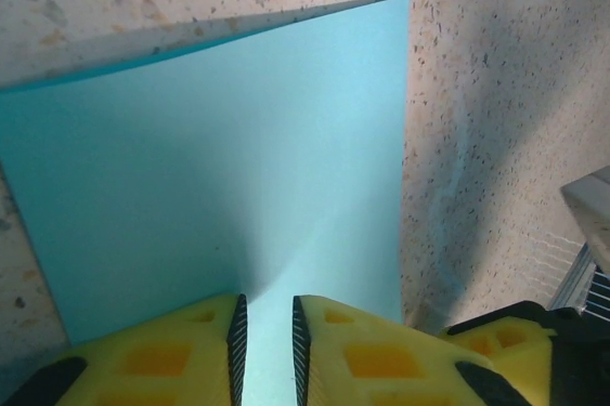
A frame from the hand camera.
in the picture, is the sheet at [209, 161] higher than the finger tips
yes
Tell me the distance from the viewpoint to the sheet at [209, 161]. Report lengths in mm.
78
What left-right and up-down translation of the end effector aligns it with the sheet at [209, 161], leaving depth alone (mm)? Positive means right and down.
[-11, -37]
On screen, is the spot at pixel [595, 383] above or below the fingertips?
below
